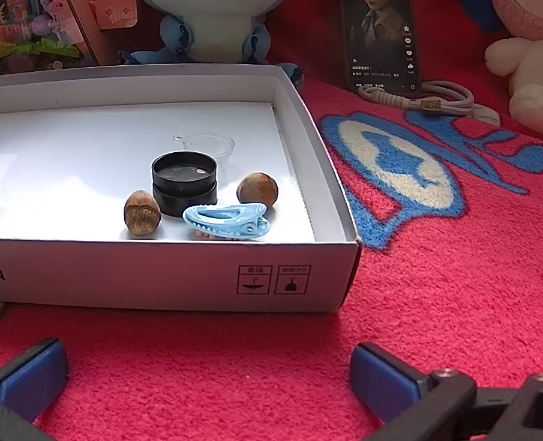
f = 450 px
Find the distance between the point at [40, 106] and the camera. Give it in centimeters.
32.4 cm

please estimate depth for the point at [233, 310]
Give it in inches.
6.5 in

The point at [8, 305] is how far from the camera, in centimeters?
15.6 cm

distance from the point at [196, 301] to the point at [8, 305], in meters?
0.078 m

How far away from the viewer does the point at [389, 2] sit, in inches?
16.3 in

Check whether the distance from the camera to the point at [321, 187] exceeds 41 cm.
no

